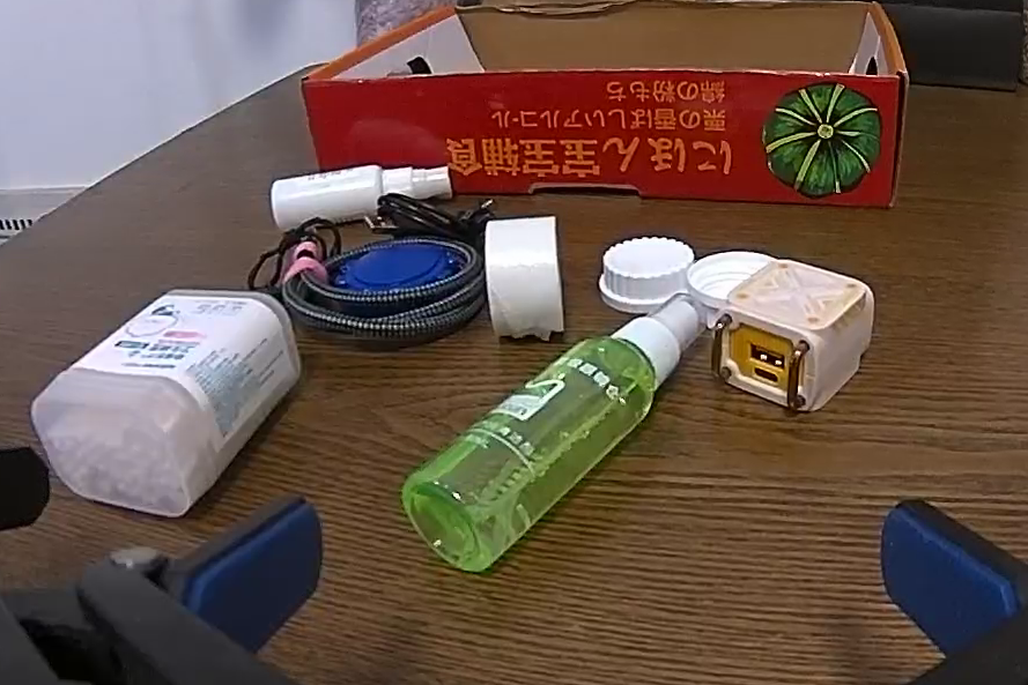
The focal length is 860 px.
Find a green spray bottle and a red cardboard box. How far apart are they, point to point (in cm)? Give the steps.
Green spray bottle: at (476, 498), depth ≈ 21.7 cm
Red cardboard box: at (773, 102), depth ≈ 40.8 cm
Difference across the image ≈ 18.8 cm
Depth difference = 40.8 − 21.7 = 19.1 cm
Straight-line distance = √(difference across the image² + depth difference²) = √(18.8² + 19.1²) = 26.8 cm
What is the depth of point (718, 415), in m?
0.285
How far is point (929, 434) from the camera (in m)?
0.267
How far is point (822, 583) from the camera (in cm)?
21.6
